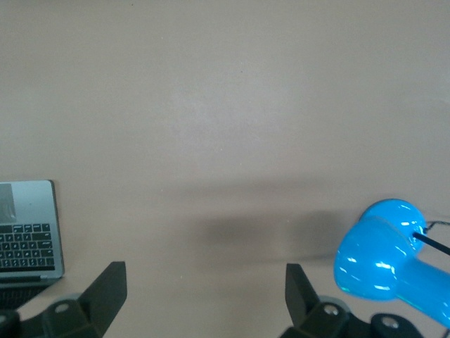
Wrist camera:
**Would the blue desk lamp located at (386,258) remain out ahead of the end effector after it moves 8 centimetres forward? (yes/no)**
yes

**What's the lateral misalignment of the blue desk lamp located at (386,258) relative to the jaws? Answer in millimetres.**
right: 201

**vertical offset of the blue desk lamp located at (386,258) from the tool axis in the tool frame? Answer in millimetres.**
down: 62

